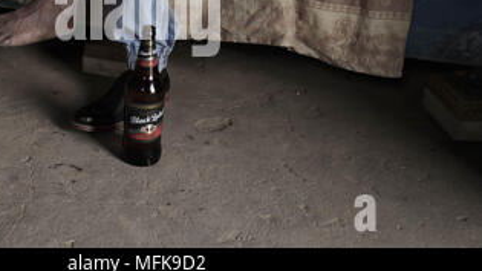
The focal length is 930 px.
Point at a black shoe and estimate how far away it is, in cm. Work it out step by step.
Location: (109, 107)
Edge pixels: (75, 127), (166, 71)
Span in pixels = √((166 − 75)² + (127 − 71)²) = 107 px
Actual span ≈ 24.2 cm
Depth = focal length × actual span / span in pixels = 930 × 24.2 / 107 = 210.3 cm
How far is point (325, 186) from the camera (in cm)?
192.5
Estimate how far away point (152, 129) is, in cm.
195.0
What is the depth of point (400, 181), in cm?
194.2
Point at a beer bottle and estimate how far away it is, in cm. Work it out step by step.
Location: (144, 109)
Edge pixels: (141, 166), (152, 29)
Span in pixels = √((152 − 141)² + (166 − 29)²) = 137 px
Actual span ≈ 28.4 cm
Depth = focal length × actual span / span in pixels = 930 × 28.4 / 137 = 192.8 cm
